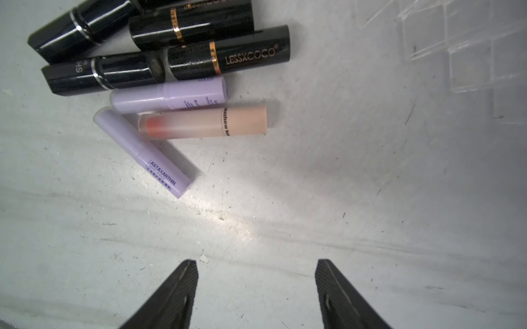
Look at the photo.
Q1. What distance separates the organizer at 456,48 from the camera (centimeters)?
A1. Somewhere near 12.6 cm.

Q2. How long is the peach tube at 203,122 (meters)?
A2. around 0.095 m

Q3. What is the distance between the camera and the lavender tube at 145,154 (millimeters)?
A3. Approximately 138 mm.

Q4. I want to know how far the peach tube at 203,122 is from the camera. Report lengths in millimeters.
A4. About 132 mm from the camera.

